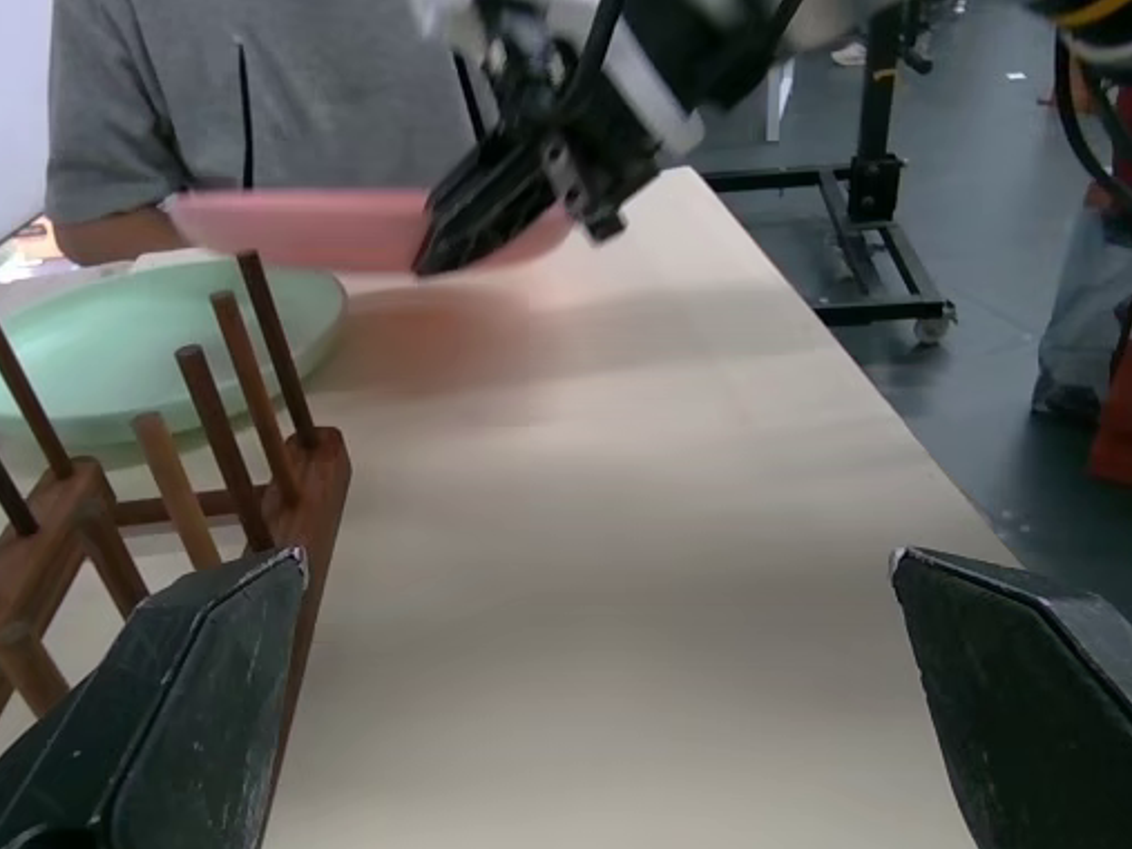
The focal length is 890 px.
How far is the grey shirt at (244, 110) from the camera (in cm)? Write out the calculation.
True span ≈ 36.0 cm
Edge pixels: (50, 110), (465, 110)
Apparent span = 465 - 50 = 415 px
Distance from the camera = focal length * true span / apparent span = 890 * 36.0 / 415 = 77.2 cm
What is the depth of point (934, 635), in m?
0.093
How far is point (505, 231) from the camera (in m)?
0.352
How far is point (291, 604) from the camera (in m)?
0.098
